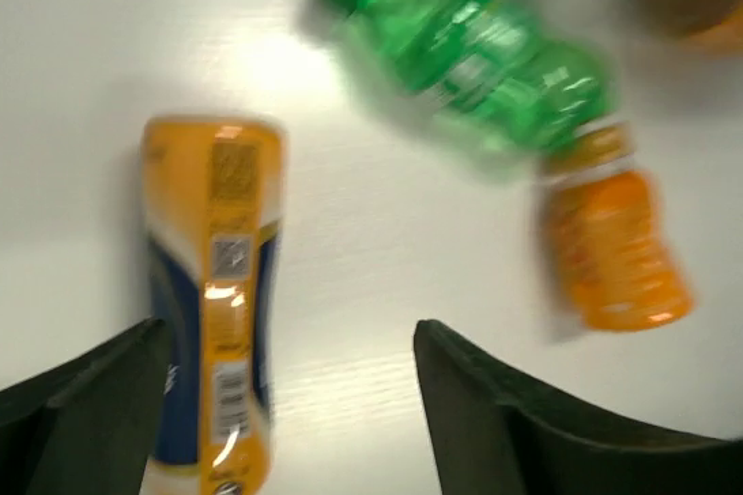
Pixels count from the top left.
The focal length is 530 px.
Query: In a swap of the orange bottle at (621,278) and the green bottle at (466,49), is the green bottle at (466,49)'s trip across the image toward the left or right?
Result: right
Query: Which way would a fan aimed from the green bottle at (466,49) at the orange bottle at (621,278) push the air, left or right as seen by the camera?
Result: right
